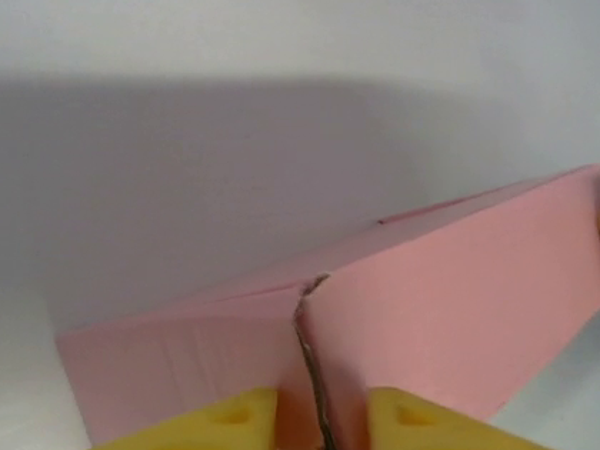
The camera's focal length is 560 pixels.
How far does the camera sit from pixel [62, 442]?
Roughly 0.151 meters.

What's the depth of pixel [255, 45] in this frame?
That's 0.220 meters.

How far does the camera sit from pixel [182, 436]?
0.074 meters.

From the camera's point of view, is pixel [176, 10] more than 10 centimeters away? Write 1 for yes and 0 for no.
1

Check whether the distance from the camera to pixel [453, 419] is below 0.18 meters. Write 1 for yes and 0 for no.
1

